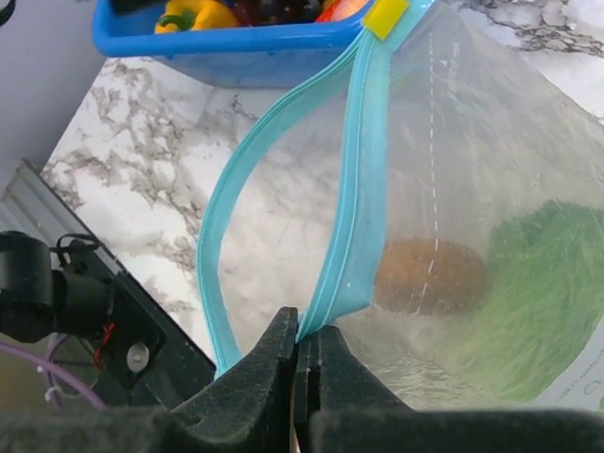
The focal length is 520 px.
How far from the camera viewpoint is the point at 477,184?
0.18m

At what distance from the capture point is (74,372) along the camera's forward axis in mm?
568

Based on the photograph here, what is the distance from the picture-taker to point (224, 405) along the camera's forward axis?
0.08m

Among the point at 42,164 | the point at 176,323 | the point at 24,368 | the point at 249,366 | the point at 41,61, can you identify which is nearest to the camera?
the point at 249,366

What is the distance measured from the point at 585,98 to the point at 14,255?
48.0 cm

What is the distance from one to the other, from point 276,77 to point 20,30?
1.256 ft

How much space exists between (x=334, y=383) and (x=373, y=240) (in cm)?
5.3

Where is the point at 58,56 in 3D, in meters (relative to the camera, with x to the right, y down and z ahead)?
(-0.317, -0.220, 0.700)

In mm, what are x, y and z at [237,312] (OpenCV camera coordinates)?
(-57, 77, 460)

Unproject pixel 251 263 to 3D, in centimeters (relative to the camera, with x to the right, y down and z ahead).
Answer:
(-4.4, 3.4, 46.7)

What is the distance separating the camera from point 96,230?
24.21 inches

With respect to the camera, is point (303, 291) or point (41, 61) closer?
point (303, 291)

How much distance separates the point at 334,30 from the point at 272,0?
162mm

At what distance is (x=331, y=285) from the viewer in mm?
127

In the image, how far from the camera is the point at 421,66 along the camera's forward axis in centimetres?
17.5

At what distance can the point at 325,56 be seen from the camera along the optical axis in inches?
15.17

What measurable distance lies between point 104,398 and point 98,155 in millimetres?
291

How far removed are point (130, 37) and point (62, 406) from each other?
1.278 ft

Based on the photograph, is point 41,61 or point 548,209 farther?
point 41,61

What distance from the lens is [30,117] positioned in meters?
0.71

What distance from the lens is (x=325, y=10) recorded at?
1.530 feet

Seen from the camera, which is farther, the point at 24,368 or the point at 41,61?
the point at 41,61

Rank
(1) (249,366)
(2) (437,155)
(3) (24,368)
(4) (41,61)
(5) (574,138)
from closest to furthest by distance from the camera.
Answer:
(1) (249,366), (2) (437,155), (5) (574,138), (3) (24,368), (4) (41,61)
